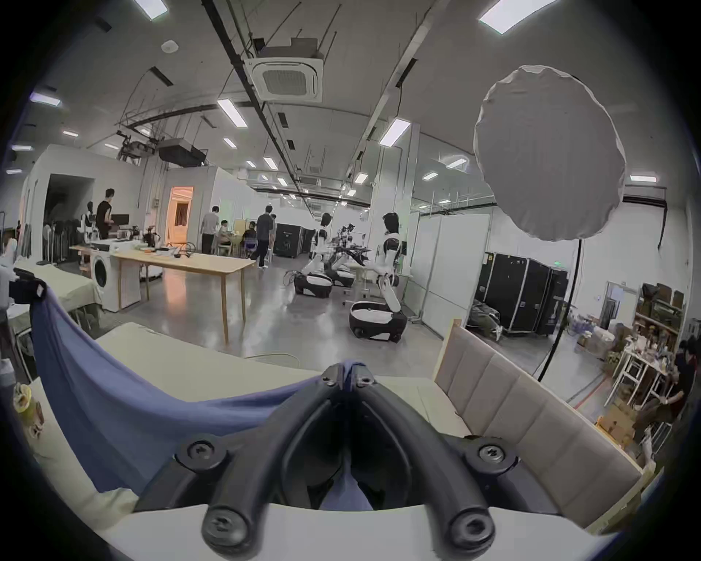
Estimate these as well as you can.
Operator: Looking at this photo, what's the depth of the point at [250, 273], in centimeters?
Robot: 488.5 centimeters
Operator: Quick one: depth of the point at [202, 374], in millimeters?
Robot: 730 millimeters
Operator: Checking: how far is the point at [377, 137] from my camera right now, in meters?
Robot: 5.533 meters
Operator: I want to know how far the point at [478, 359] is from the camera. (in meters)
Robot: 0.730 meters
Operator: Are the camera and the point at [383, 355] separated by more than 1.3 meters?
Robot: yes
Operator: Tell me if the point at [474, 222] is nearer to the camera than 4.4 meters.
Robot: yes
